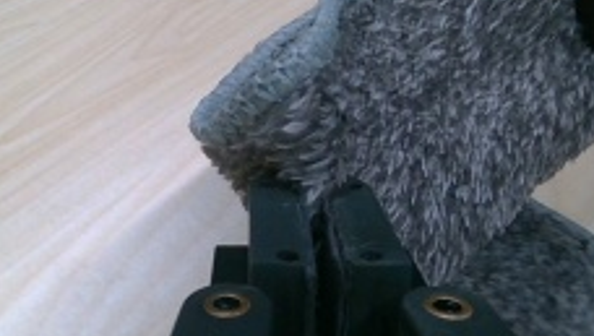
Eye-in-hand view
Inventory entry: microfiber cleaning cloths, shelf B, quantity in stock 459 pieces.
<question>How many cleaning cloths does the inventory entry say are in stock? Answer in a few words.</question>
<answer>459 pieces</answer>
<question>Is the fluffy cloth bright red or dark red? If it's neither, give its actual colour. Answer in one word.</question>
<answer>Grey</answer>
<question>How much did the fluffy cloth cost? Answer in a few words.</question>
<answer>Can't tell from the photo</answer>
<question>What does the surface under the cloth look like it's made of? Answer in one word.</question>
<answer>Wood</answer>
<question>Compute the depth of the towel at (x=462, y=84) in camera coordinates. (in cm) Leave out the unit.</question>
<answer>13.6</answer>
